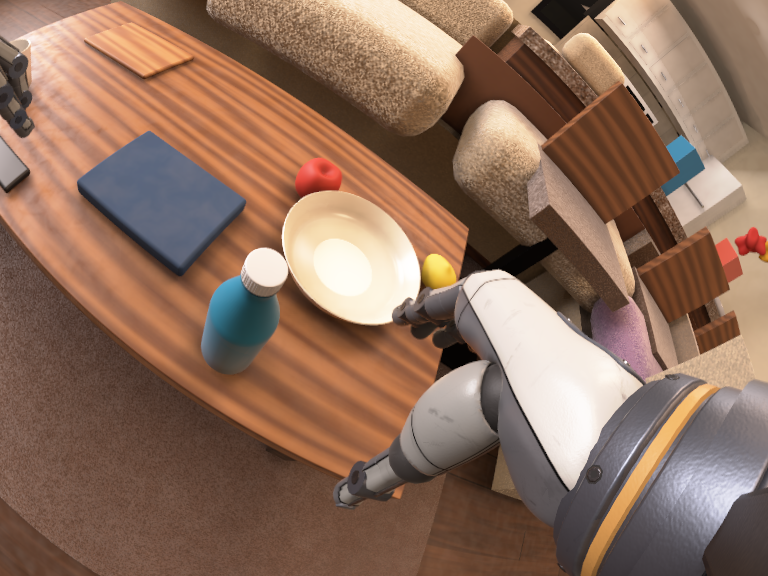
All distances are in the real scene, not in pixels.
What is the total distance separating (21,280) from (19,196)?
1.603 feet

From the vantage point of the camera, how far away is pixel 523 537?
102.0cm

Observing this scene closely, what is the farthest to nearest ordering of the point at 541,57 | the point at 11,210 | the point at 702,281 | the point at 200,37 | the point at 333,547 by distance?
1. the point at 200,37
2. the point at 702,281
3. the point at 541,57
4. the point at 333,547
5. the point at 11,210

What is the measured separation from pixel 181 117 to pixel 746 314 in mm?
3608

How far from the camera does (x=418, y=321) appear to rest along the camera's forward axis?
19.5 centimetres

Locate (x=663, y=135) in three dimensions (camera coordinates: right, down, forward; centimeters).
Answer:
(347.8, -189.8, 284.7)

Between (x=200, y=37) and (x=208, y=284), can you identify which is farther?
(x=200, y=37)

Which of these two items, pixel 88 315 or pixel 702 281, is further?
pixel 702 281

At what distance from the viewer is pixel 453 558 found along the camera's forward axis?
84.3cm

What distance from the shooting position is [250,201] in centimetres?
50.7

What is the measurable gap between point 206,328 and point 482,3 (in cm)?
168.9

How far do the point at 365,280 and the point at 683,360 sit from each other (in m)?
1.368

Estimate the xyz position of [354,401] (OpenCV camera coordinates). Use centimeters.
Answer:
(-4.2, 16.0, 45.4)

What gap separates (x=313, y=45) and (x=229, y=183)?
49.4 cm

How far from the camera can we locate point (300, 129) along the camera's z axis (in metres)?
0.658

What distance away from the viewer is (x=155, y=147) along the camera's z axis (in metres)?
0.412

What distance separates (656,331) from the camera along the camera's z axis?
0.868m

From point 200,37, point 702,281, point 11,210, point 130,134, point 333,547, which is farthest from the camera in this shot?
point 200,37

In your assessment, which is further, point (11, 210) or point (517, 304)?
point (11, 210)

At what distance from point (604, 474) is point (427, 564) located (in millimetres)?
1117

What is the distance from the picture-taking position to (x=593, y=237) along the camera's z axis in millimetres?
777

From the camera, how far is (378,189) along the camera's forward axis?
0.703m

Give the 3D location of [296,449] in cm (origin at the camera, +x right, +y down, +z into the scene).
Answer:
(-11.0, 20.2, 37.8)
